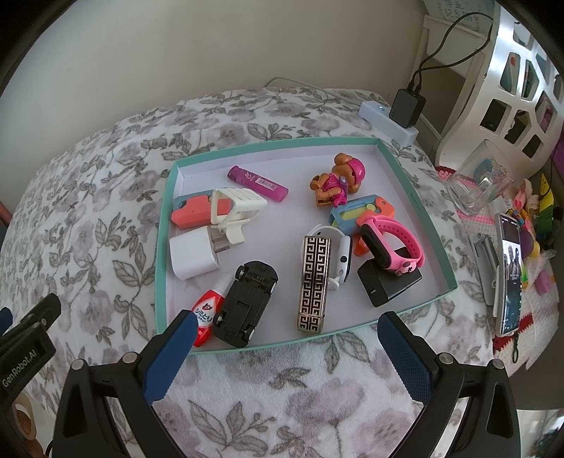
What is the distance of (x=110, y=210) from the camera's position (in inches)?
9.92

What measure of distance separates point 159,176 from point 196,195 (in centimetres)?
11.0

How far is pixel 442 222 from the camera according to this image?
0.797ft

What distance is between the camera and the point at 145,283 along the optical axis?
8.09 inches

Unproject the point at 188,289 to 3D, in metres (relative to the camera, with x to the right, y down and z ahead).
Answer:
(-0.099, 0.041, 0.202)

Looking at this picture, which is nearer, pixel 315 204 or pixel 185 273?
pixel 185 273

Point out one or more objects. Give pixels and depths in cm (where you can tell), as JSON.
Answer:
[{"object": "white charger cube", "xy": [193, 254], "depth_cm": 18.9}, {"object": "floral bedspread", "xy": [88, 197]}, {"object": "black adapter", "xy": [388, 284], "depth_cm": 17.4}, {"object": "black toy car", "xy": [247, 305], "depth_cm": 17.1}, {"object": "magenta marker", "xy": [257, 183], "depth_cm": 24.7}, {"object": "phone", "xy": [509, 278]}]

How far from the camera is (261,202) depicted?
209 mm

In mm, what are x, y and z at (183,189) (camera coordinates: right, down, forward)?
(-137, -79, 259)

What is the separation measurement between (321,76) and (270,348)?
572mm

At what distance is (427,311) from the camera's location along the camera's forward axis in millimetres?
193

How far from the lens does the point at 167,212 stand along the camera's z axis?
8.67 inches

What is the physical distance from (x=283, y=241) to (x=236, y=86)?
45.2 cm

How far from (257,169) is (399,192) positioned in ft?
0.62

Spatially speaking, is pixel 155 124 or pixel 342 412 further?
pixel 155 124

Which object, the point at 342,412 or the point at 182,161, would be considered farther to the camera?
the point at 182,161

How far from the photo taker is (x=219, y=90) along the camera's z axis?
1.364ft

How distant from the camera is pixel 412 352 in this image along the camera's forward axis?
0.07 metres
